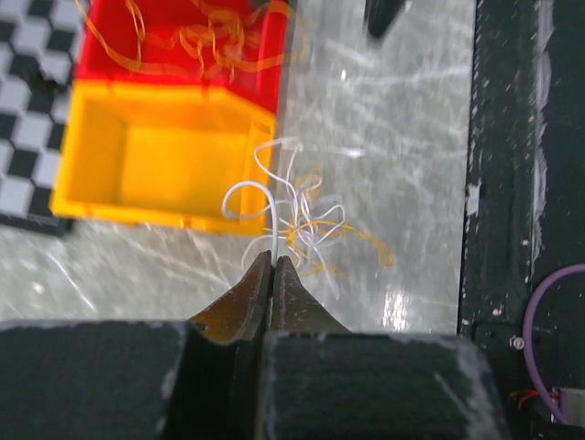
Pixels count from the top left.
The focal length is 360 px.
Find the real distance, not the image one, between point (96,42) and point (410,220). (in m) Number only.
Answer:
0.345
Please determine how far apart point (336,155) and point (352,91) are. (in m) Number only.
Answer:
0.073
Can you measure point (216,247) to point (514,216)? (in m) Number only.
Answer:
0.300
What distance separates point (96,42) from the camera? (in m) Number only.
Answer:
0.331
